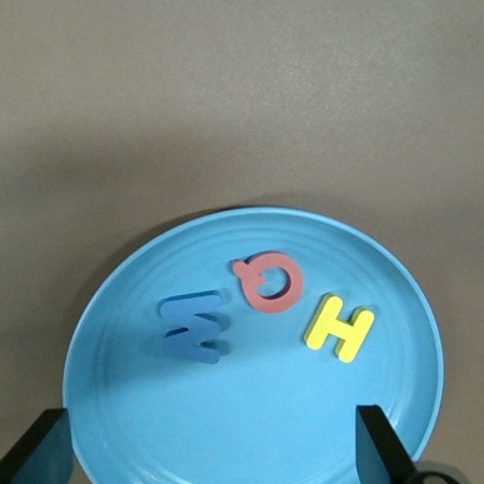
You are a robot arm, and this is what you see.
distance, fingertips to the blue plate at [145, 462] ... 12.8 cm
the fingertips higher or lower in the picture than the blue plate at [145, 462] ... higher
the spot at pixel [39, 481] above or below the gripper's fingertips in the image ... below
